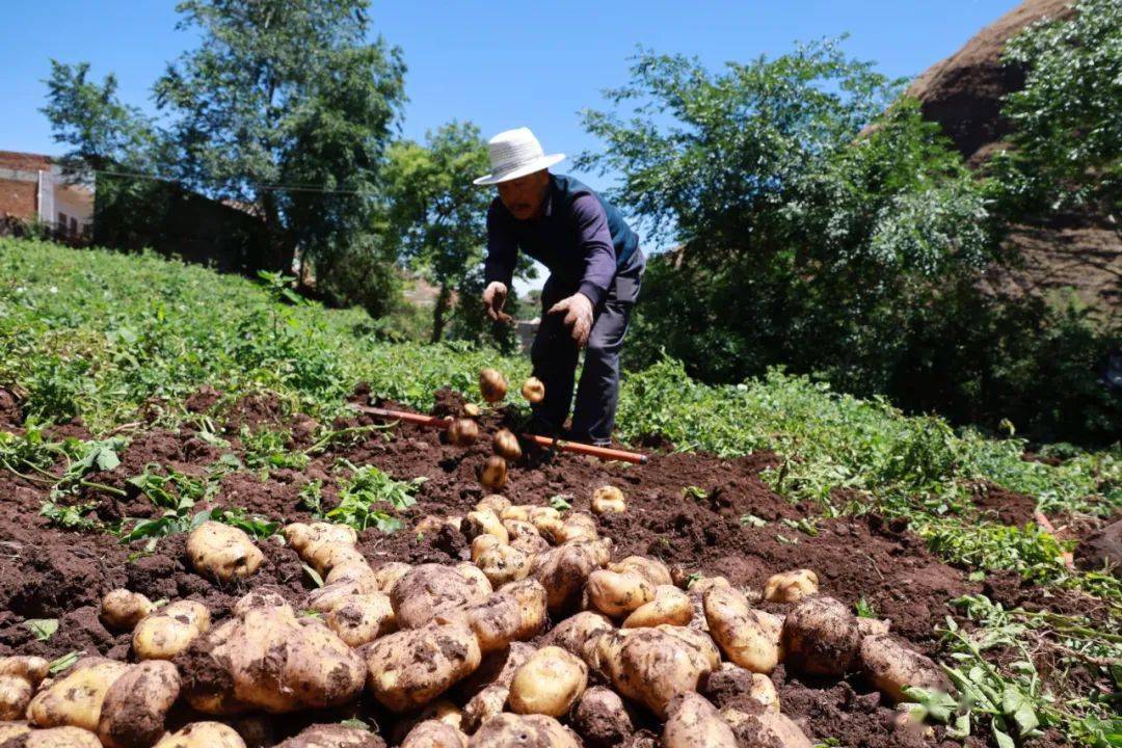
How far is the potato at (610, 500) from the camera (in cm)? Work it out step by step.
Endpoints: (590, 500), (625, 500)
True span ≈ 17.2 cm
Span in pixels = 625 − 590 = 35 px
Focal length ≈ 750 px
Depth = focal length × true span / span in pixels = 750 × 17.2 / 35 = 368.6 cm
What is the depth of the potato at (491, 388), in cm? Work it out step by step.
Endpoints: (492, 368), (492, 404)
True span ≈ 22.1 cm
Span in pixels = 404 − 368 = 36 px
Depth = focal length × true span / span in pixels = 750 × 22.1 / 36 = 460.4 cm
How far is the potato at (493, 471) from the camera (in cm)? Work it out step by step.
Endpoints: (493, 455), (493, 492)
True span ≈ 19.4 cm
Span in pixels = 492 − 455 = 37 px
Depth = focal length × true span / span in pixels = 750 × 19.4 / 37 = 393.2 cm
